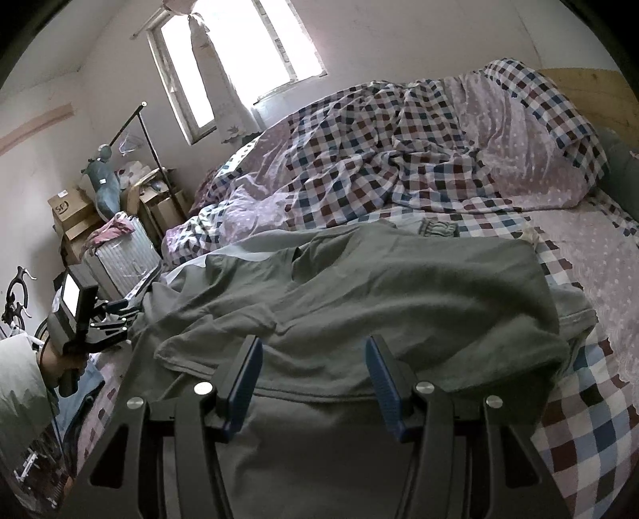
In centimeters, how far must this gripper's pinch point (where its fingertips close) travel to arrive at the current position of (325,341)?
5.8

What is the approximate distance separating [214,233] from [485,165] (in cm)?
76.8

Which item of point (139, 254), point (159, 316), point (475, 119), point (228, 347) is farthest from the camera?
point (139, 254)

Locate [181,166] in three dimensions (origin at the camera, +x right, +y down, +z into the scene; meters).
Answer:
(-0.902, -0.745, 1.359)

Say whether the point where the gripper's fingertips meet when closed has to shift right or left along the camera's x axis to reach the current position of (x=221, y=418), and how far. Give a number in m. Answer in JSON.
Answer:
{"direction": "left", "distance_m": 0.032}

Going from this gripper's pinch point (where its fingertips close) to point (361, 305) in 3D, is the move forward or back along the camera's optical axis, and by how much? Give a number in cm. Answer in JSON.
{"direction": "forward", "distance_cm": 4.9}

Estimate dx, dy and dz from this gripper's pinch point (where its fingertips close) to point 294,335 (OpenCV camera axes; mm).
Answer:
(-20, 16, 88)

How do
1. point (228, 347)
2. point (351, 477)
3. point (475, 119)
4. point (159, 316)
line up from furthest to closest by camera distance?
point (475, 119) > point (159, 316) > point (228, 347) > point (351, 477)

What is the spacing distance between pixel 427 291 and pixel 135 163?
77.05 inches

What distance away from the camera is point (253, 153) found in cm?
78.9

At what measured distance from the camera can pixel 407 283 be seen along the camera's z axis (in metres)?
0.157

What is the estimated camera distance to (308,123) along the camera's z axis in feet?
2.346

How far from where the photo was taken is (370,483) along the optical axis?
109mm

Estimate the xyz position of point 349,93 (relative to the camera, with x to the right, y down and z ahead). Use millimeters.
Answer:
(118, -649, 684)

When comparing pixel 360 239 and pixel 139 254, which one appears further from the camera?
pixel 139 254

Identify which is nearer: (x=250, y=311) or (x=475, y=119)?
(x=250, y=311)

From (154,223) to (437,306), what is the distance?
1630mm

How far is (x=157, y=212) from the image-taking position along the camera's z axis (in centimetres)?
125.1

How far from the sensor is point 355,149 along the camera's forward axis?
65.2cm

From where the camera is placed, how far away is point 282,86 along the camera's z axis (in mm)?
1016

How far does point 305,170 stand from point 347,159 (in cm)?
13.4

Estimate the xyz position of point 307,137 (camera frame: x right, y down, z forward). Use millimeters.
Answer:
(-25, -437, 681)

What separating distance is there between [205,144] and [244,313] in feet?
4.707

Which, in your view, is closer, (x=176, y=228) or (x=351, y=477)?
(x=351, y=477)

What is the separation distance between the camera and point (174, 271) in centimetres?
47.6

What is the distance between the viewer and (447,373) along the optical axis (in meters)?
0.109

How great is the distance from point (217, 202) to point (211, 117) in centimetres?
80.5
